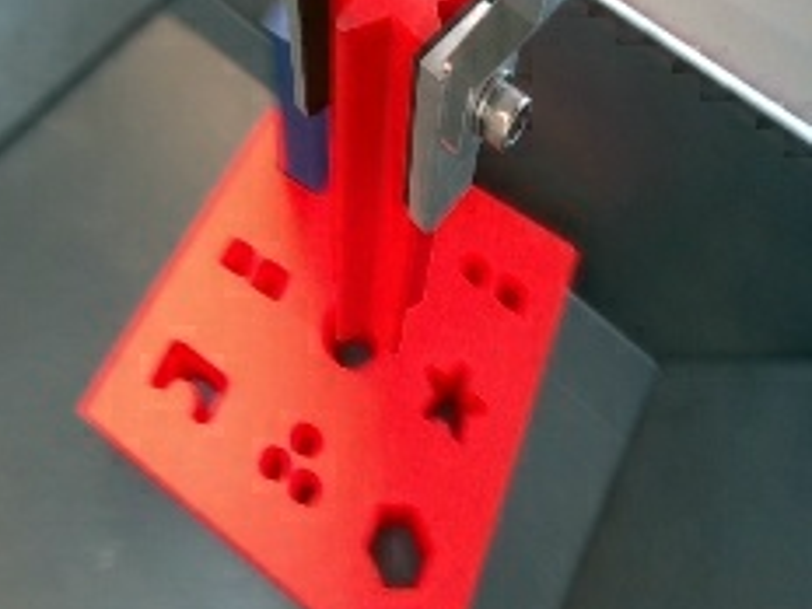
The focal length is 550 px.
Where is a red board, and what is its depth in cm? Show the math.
Pixel: (225, 386)
Endpoints: (169, 268), (504, 478)
Apparent span = sqrt((504 - 169)^2 + (478 - 268)^2) = 395 px
True span: about 22.9 cm
Distance = focal length * true span / apparent span = 550 * 22.9 / 395 = 31.9 cm
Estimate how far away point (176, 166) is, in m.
0.45
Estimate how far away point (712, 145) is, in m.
0.30
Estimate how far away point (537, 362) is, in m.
0.34
